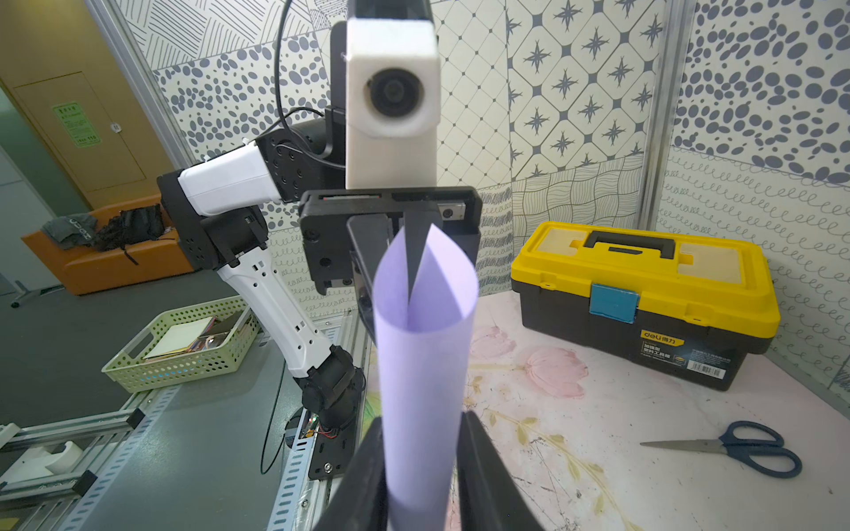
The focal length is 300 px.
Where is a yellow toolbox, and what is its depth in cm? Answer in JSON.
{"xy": [645, 284], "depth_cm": 45.7}
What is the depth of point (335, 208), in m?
0.149
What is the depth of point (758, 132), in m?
0.490
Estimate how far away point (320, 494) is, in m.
0.462
